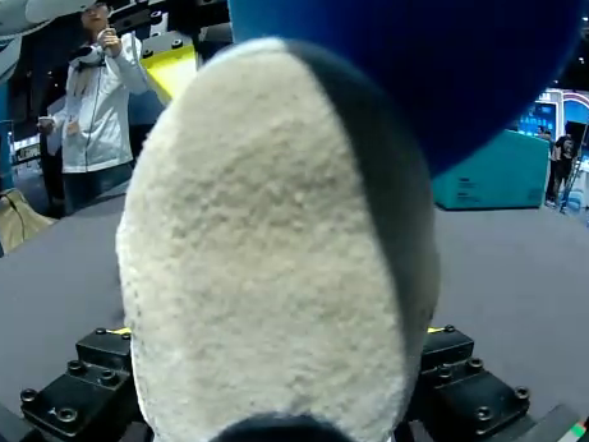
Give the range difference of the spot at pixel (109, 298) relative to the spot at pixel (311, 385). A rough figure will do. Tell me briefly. Depth difference is 0.12 m.
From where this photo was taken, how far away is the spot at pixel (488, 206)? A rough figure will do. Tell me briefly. 0.38 m, roughly.
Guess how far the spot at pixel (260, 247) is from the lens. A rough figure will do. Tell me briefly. Its depth is about 0.05 m.
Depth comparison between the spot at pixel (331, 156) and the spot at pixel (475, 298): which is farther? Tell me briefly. The spot at pixel (475, 298) is further away.
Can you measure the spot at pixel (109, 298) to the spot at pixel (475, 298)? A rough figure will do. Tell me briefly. 0.28 m or so.
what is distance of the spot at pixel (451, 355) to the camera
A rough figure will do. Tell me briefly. Close to 0.07 m.
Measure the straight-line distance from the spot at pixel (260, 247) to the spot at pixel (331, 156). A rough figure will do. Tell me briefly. Close to 0.02 m.
